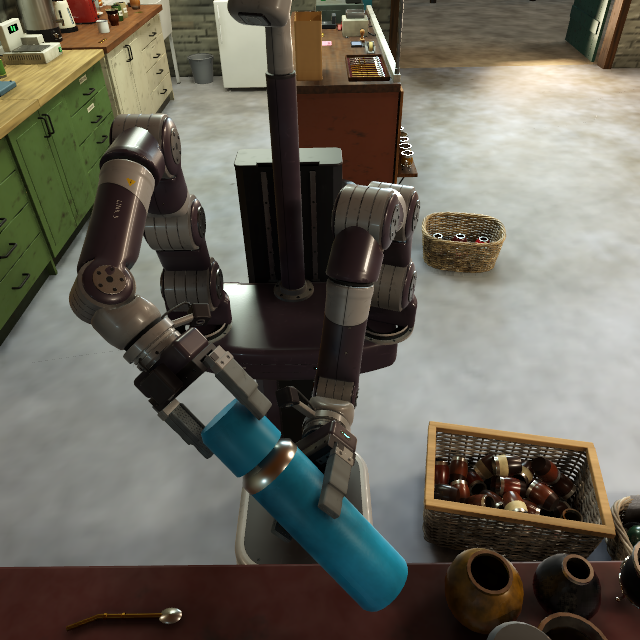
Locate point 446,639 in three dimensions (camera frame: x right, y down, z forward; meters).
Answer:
(0.198, 0.500, 0.846)

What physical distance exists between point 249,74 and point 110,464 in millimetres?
4755

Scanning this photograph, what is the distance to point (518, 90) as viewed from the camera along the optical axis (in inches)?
221.37

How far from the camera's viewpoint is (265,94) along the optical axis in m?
5.673

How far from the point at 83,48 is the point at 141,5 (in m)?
1.654

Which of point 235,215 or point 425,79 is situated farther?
point 425,79

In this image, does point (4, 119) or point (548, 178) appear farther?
point (548, 178)

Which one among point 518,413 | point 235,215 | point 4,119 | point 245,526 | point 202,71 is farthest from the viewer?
point 202,71

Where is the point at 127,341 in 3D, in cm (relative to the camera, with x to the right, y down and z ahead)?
(-22.0, 2.5, 61.8)

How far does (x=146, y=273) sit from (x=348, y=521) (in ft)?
8.796

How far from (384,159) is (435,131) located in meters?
1.810

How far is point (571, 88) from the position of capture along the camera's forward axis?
18.515ft

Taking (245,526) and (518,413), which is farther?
(518,413)

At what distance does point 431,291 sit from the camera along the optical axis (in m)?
2.893

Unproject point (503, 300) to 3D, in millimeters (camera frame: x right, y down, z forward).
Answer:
(958, -102, 2820)

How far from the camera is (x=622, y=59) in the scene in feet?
20.142

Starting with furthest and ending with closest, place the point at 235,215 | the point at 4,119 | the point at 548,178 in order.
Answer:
the point at 548,178, the point at 235,215, the point at 4,119

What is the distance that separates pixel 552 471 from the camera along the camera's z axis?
1.800m

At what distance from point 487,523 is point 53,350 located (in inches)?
81.35

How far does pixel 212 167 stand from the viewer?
422.3cm

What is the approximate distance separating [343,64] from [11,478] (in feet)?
9.141

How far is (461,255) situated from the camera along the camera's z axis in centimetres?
295.2

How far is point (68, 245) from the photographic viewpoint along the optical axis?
331.4cm
